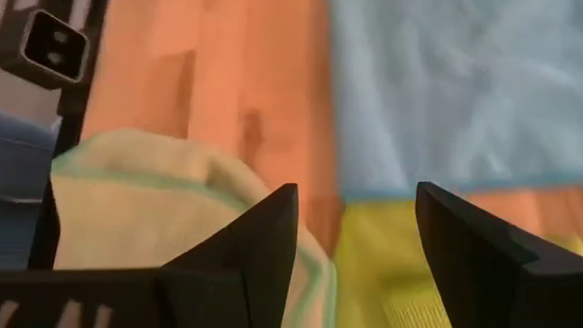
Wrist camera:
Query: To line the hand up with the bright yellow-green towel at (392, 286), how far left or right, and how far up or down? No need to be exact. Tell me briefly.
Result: You'd go 1 inch right and 3 inches down.
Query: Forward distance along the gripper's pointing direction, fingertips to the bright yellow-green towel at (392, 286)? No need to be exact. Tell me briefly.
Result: About 2 inches.
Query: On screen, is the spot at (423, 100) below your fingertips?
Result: No.
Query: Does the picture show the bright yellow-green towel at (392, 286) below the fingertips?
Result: Yes.
